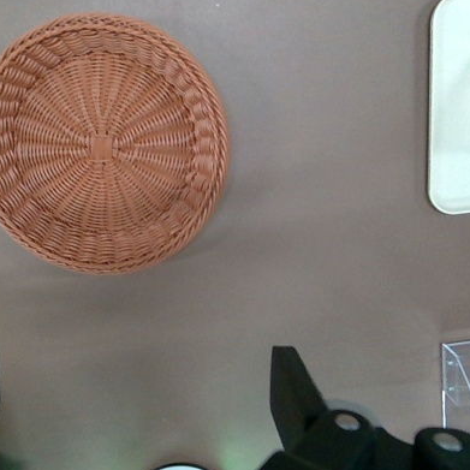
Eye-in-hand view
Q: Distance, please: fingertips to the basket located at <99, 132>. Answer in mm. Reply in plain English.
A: roughly 425 mm
